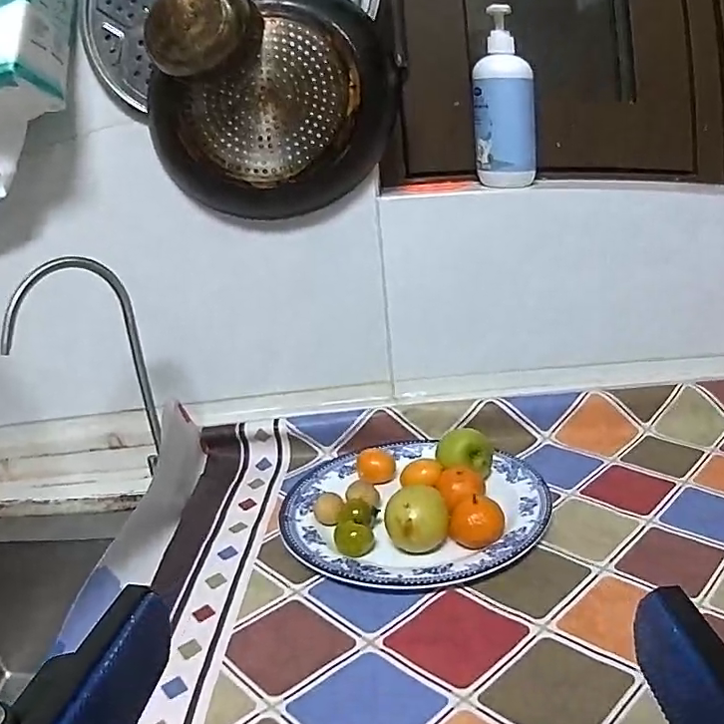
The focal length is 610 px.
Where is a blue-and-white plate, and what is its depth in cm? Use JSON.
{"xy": [517, 485], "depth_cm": 51.4}
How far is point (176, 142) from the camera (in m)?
0.476
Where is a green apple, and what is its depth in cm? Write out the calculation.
Pixel: (417, 512)
Edge pixels: (416, 485), (416, 552)
Size in pixels = 552 - 485 = 67 px
Actual size ≈ 4.9 cm
Depth = focal length × actual size / size in pixels = 610 × 4.9 / 67 = 44.6 cm
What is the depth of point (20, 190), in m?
0.509
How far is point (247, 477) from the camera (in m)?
0.586
